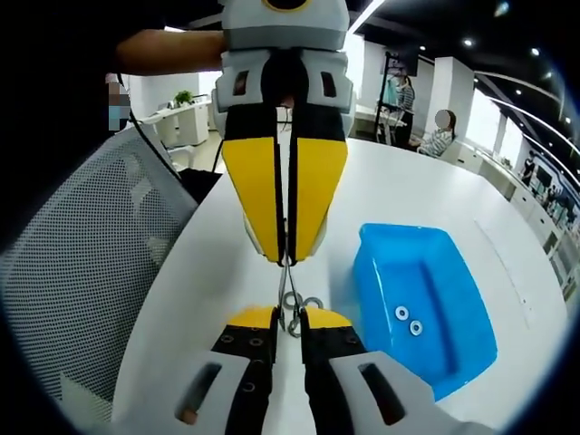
Operator: What's the depth of the spot at pixel (327, 265) in this frame? A rough figure will do.
Robot: 8 inches
Operator: What's the depth of the spot at pixel (262, 165) in this frame? A rough figure will do.
Robot: 3 inches
Operator: What's the depth of the spot at pixel (381, 220) in this frame? A rough figure will do.
Robot: 11 inches
Operator: What's the depth of the spot at pixel (190, 125) in this frame? A rough figure will do.
Robot: 103 inches
Operator: What's the depth of the spot at pixel (414, 163) in this frame? A rough figure will do.
Robot: 21 inches
